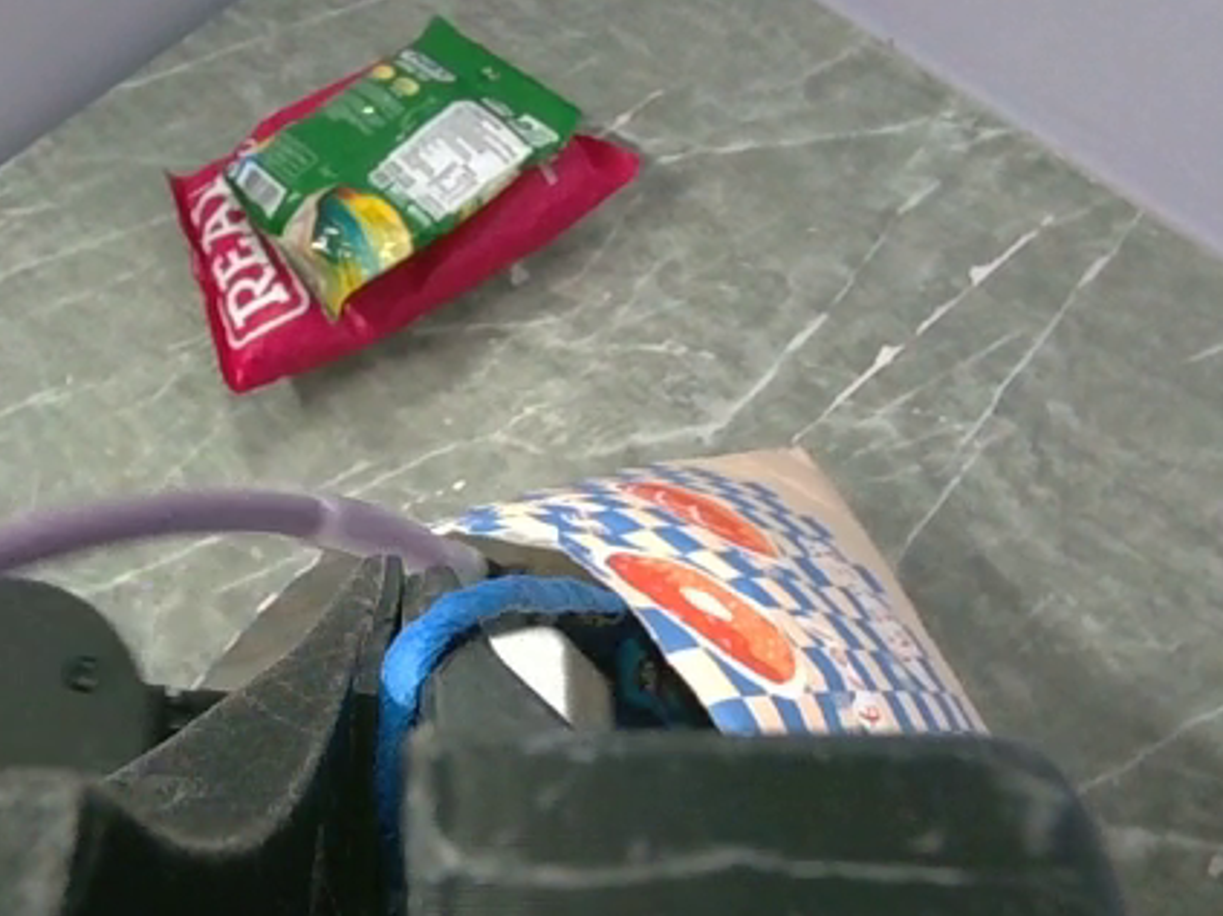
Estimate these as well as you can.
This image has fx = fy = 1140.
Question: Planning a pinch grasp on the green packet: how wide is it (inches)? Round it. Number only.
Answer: 7

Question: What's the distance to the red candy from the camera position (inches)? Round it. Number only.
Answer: 24

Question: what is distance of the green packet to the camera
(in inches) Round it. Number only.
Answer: 24

